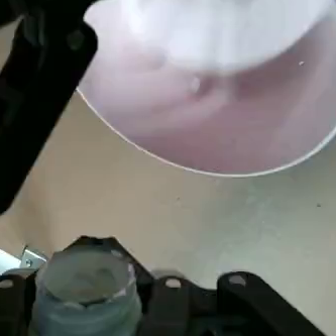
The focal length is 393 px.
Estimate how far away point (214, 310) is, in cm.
9.7
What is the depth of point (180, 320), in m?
0.09
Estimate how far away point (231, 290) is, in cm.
9.6
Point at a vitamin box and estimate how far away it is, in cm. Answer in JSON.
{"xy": [85, 284], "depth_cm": 10.0}
